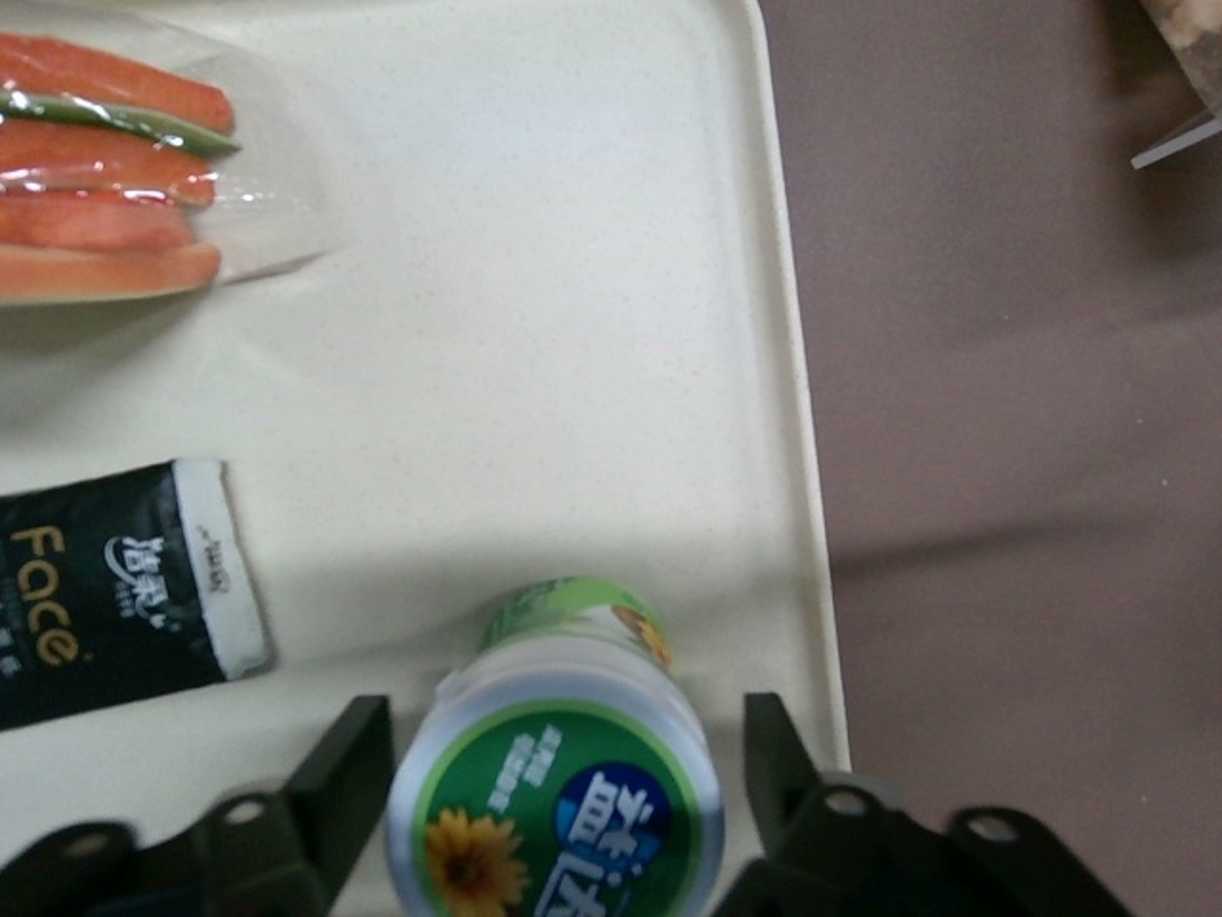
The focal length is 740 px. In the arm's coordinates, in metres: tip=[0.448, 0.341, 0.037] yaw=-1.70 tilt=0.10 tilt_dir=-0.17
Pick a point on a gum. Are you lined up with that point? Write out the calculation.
Gum: pixel (556, 801)
Where the gripper would land: (573, 712)
Gap right in the image ~ 0.001 m
Gap up in the image ~ 0.001 m
Image right, in the arm's axes = (cos(yaw), sin(yaw)) = (cos(-1.70), sin(-1.70)) = (-0.129, -0.992)
Image up, in the arm's axes = (-sin(yaw), cos(yaw)) = (0.992, -0.129)
Move = gap right * image right + gap up * image up = 0.001 * (-0.129, -0.992) + 0.001 * (0.992, -0.129) = (0.001, -0.001) m
Target = tip + move = (0.448, 0.341) + (0.001, -0.001) = (0.449, 0.340) m
Length of the move = sqrt(0.001**2 + (-0.001)**2) = 0.001 m
Lined up (within 0.02 m)? 0.001 < 0.02, so yes
